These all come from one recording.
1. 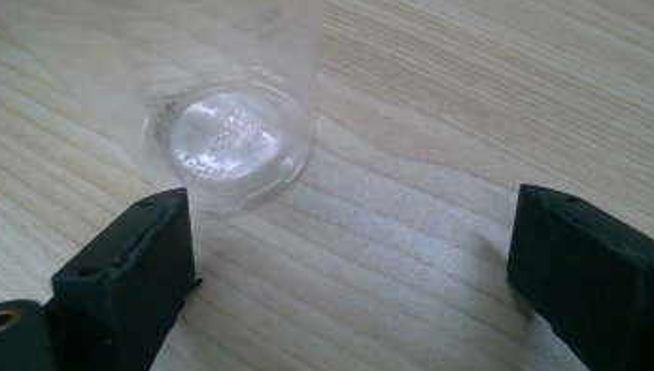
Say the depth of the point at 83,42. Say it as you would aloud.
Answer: five inches
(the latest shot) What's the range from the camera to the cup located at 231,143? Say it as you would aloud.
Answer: five inches
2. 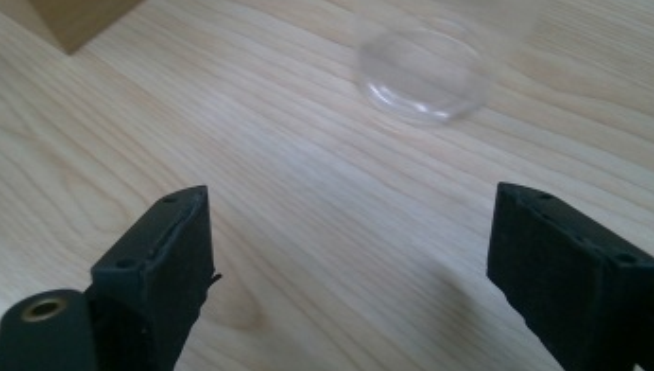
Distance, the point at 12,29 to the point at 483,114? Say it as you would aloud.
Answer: seven inches
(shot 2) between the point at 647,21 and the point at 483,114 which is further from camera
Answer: the point at 647,21
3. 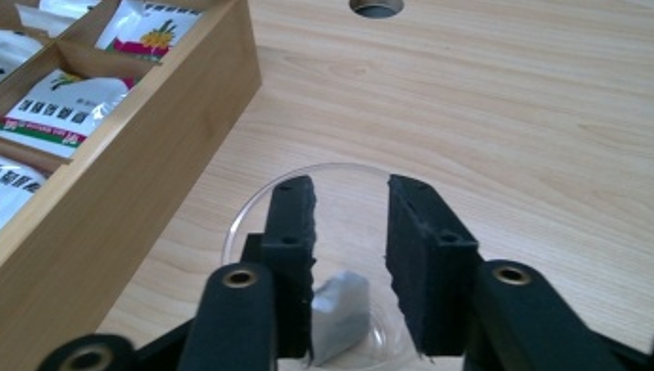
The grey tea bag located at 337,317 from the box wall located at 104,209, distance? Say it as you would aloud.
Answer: five inches
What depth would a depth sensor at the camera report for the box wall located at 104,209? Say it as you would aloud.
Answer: seven inches
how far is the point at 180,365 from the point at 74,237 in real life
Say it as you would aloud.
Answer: six inches
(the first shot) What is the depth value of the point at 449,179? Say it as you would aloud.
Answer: five inches
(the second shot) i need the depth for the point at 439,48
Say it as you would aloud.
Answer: six inches
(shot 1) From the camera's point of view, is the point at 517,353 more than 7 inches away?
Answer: nope
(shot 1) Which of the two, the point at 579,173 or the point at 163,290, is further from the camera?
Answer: the point at 579,173
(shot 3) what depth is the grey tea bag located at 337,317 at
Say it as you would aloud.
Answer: six inches
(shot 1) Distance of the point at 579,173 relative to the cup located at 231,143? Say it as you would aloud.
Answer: four inches
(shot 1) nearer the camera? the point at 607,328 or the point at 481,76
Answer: the point at 607,328
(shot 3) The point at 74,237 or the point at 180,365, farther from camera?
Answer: the point at 74,237
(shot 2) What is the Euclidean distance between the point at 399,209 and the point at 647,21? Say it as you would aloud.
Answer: five inches
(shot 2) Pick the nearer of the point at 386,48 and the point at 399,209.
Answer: the point at 399,209
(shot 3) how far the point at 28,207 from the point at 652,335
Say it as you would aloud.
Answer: eleven inches
